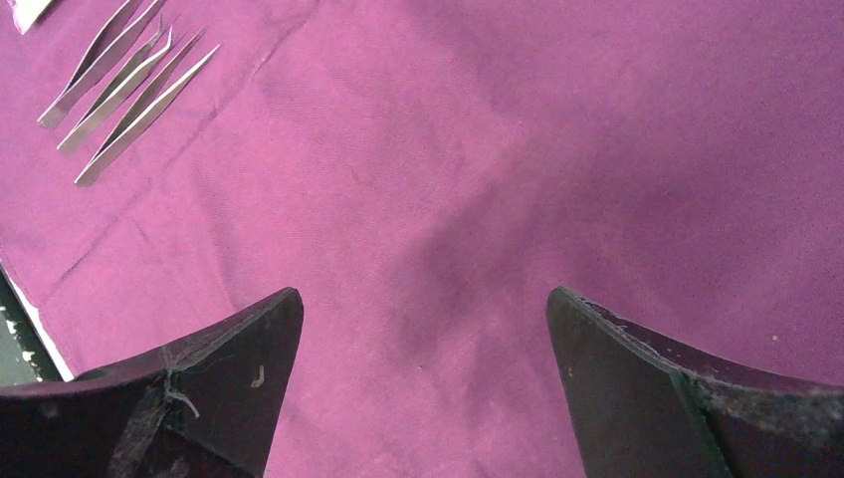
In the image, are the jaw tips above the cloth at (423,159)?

No

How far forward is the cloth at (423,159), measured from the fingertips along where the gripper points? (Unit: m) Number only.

0.092

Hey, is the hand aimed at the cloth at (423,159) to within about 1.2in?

Yes

